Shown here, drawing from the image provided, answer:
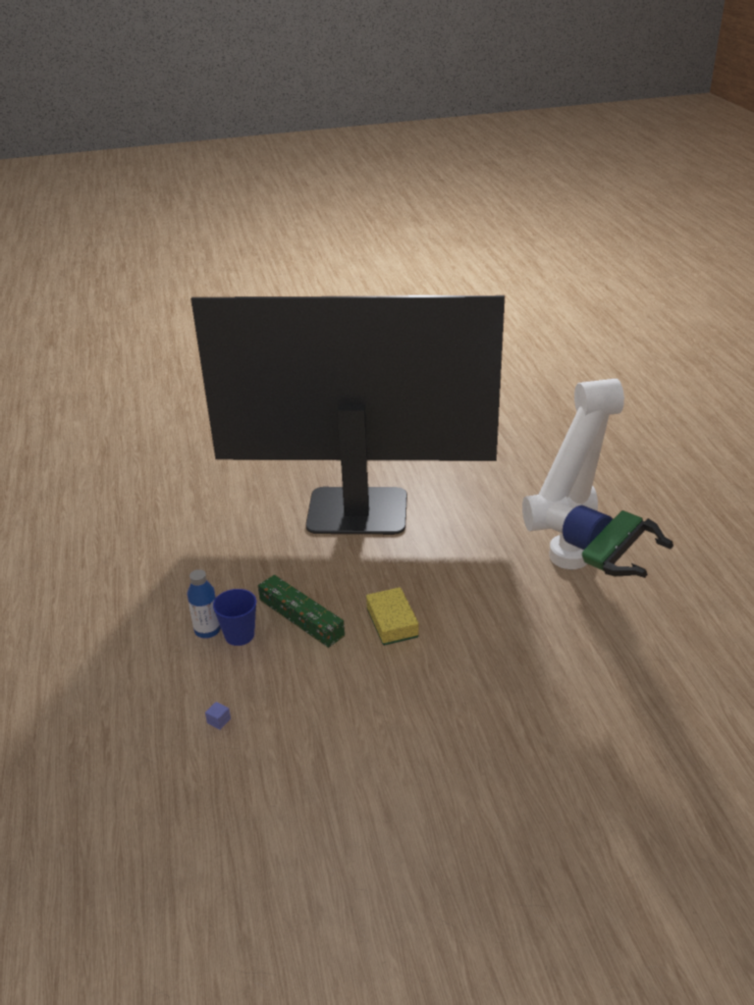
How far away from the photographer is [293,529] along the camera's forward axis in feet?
6.924

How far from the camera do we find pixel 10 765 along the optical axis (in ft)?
5.277

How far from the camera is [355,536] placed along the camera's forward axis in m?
2.084

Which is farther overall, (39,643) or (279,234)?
(279,234)

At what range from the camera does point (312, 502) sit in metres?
2.175

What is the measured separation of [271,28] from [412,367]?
3.183 meters

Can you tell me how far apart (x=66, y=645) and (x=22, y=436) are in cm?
82.9

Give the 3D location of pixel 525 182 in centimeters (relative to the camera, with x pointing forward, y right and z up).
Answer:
(398.1, 61.6, 132.7)

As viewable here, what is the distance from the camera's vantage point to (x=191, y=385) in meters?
2.655

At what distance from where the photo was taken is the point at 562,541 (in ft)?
6.440

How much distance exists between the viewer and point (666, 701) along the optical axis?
5.508 ft

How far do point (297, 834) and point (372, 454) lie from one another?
2.792 ft

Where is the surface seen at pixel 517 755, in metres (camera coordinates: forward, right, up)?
(1.594, 0.234, -0.419)

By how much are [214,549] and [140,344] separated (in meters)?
1.047

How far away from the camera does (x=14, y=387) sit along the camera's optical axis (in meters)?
2.676

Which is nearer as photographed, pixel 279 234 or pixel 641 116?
pixel 279 234

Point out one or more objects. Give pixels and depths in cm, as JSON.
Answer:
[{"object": "sponge", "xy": [392, 616], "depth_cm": 181.8}, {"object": "cube", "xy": [217, 715], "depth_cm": 164.3}]
